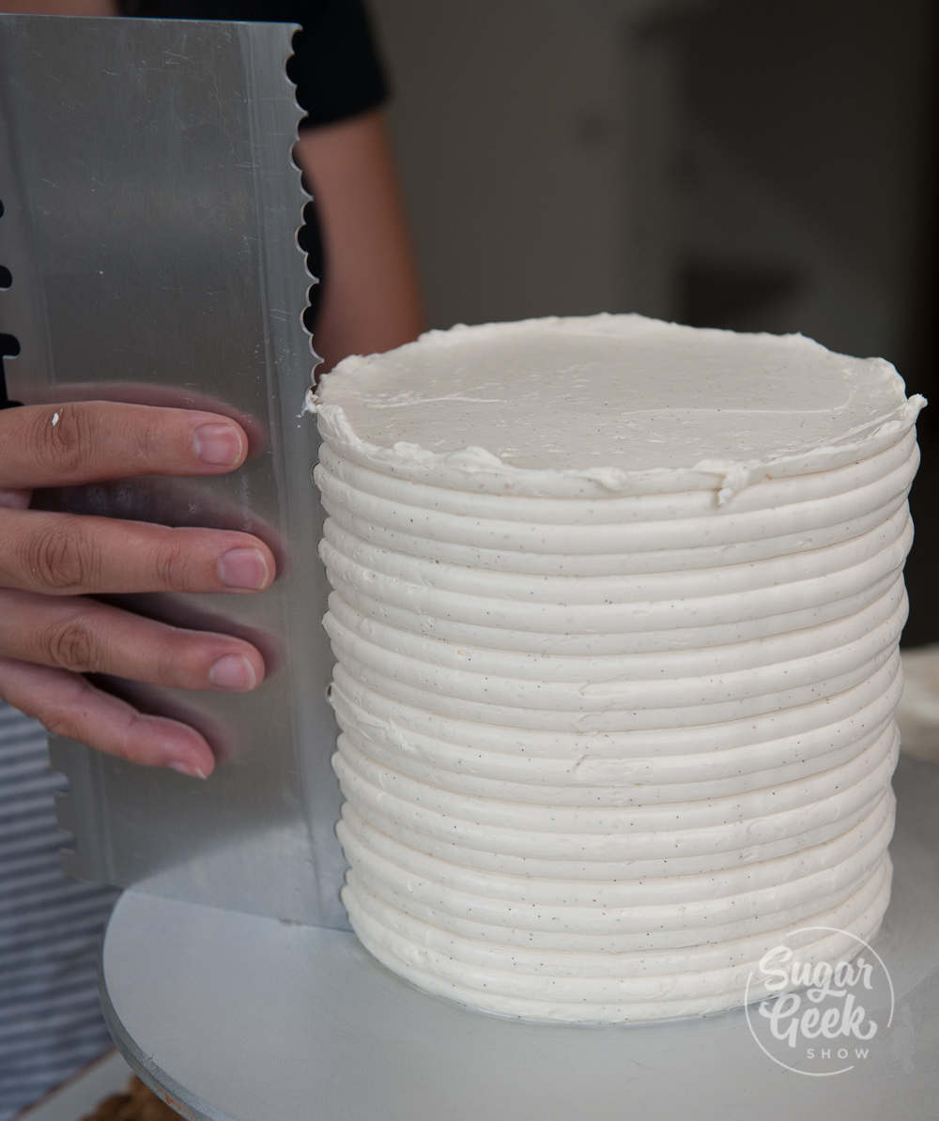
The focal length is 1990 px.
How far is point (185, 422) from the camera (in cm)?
55.6
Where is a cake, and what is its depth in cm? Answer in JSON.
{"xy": [612, 657], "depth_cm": 51.5}
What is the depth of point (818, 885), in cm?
55.4
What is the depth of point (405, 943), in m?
0.565
